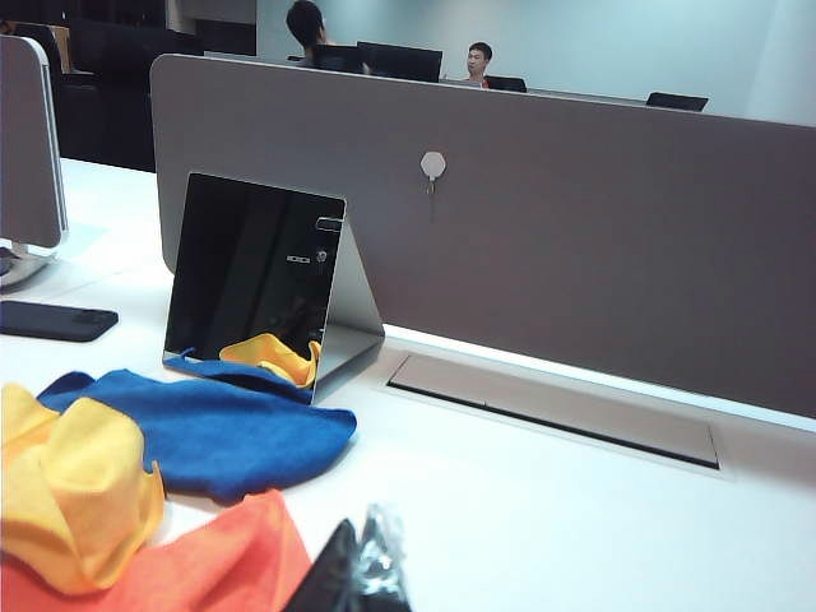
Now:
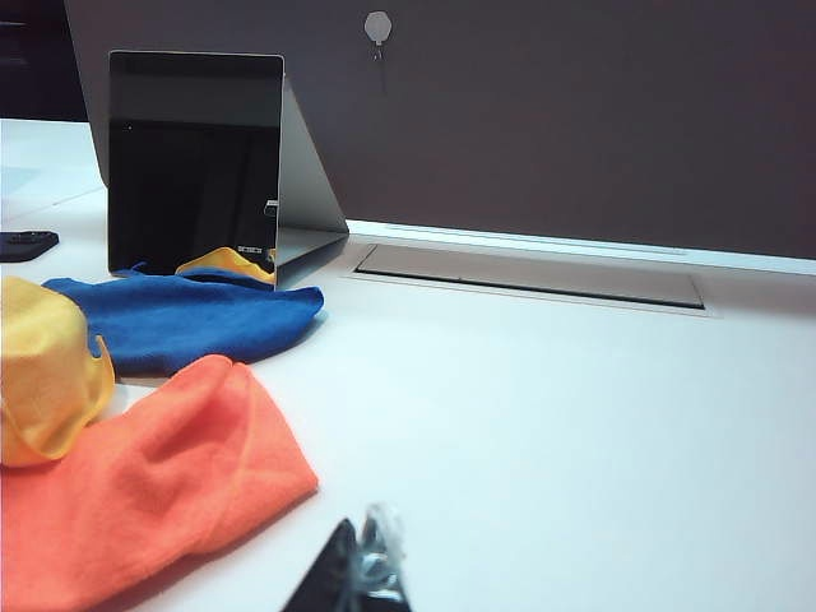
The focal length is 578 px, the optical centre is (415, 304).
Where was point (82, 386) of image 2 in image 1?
[135, 510]
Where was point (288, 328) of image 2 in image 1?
[322, 456]
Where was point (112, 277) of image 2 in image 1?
[165, 371]
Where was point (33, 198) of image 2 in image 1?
[97, 264]
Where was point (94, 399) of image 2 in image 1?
[144, 520]
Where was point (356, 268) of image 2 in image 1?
[388, 380]
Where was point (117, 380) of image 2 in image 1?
[165, 498]
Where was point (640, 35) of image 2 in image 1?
[676, 200]
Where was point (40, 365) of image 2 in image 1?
[104, 500]
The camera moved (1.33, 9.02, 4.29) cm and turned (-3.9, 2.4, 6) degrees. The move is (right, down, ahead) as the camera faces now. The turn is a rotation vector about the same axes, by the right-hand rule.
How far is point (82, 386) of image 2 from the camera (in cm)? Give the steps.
Match in image 1: (135, 510)
Lens distortion: small
Corrected for the turn = (135, 510) rotated by (3.9, -2.4, -6) degrees = (133, 499)
Shift in y = 499 - 386 = 113 px
Pixels from centre = 499 - 304 = 195 px
Depth = (focal length · move down - pixels from centre · move ahead) / shift = (578 · 9.02 - 195 · 4.29) / 113 = (5213.56 - 836.55) / 113 = 4377.01 / 113 = 38.7 cm
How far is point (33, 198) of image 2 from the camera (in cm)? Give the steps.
Match in image 1: (97, 264)
Lens distortion: small
Corrected for the turn = (97, 264) rotated by (3.9, -2.4, -6) degrees = (58, 259)
Shift in y = 259 - 198 = 61 px
Pixels from centre = 259 - 304 = -45 px
Depth = (focal length · move down - pixels from centre · move ahead) / shift = (578 · 9.02 - (-45) · 4.29) / 61 = (5213.56 - (-193.05)) / 61 = 5406.61 / 61 = 88.6 cm
